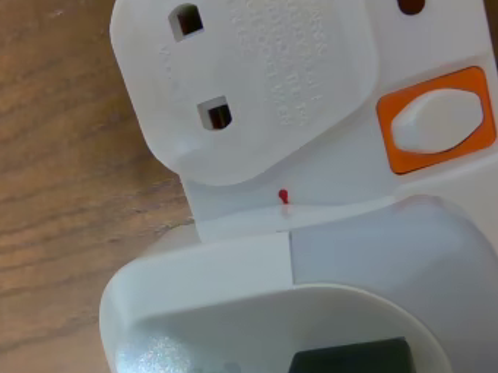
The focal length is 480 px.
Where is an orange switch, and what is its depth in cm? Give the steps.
Pixel: (424, 101)
Opposite edges: (384, 137), (490, 104)
Span in the image = √((490 - 384)² + (137 - 104)²) = 111 px
Actual span ≈ 2.1 cm
Depth = focal length × actual span / span in the image = 480 × 2.1 / 111 = 9.1 cm
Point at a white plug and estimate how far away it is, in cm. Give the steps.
Pixel: (244, 49)
Opposite edges: (123, 73), (377, 73)
Span in the image = 377 - 123 = 254 px
Actual span ≈ 4.9 cm
Depth = focal length × actual span / span in the image = 480 × 4.9 / 254 = 9.3 cm
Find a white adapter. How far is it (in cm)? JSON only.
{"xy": [310, 66], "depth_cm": 8.8}
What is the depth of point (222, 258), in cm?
7.6
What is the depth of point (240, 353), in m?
0.074
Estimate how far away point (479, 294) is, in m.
0.066
